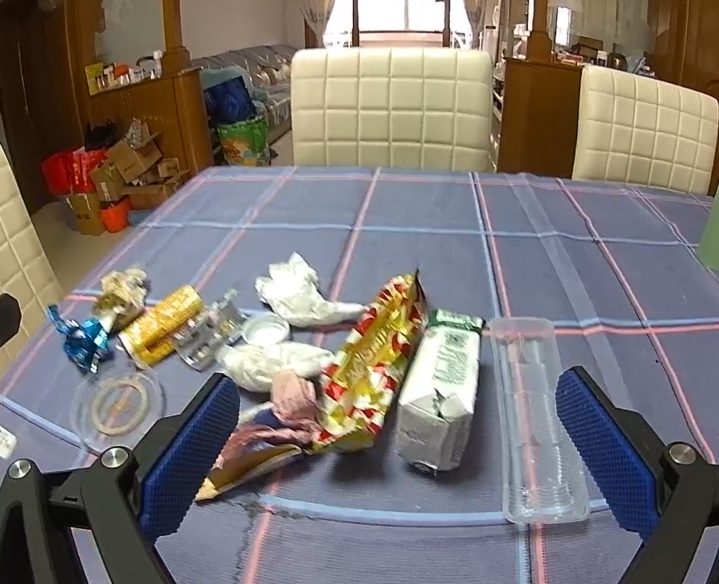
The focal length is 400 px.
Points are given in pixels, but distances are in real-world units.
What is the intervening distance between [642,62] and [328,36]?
4.853 metres

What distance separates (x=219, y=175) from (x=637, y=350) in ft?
2.187

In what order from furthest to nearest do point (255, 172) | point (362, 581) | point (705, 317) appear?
point (255, 172) → point (705, 317) → point (362, 581)

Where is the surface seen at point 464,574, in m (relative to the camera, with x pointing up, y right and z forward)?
(-0.157, 0.053, 0.171)

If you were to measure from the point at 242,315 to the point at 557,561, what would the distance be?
31.5cm

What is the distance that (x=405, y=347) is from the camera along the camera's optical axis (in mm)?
292

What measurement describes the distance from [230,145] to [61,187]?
1278 mm

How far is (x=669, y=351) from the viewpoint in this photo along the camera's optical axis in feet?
0.900

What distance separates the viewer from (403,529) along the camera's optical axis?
0.648ft

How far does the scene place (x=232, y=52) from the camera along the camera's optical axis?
12.157 ft

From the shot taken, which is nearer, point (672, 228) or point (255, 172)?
point (672, 228)

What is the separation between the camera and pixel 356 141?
2.409ft

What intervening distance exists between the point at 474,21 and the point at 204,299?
579.1 centimetres

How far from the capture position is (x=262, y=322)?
337mm

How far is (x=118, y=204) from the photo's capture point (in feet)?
6.928

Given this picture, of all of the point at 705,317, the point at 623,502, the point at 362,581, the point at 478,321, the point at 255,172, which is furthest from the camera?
the point at 255,172

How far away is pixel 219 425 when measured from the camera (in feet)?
0.342

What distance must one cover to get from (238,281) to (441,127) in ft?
1.654

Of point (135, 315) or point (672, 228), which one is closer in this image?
point (135, 315)

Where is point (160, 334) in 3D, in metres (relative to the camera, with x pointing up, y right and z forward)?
(-0.039, -0.172, 0.308)

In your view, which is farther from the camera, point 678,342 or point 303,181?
point 303,181

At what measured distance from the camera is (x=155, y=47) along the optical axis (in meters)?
1.934

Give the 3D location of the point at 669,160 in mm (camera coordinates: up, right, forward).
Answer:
(286, 695, 648)
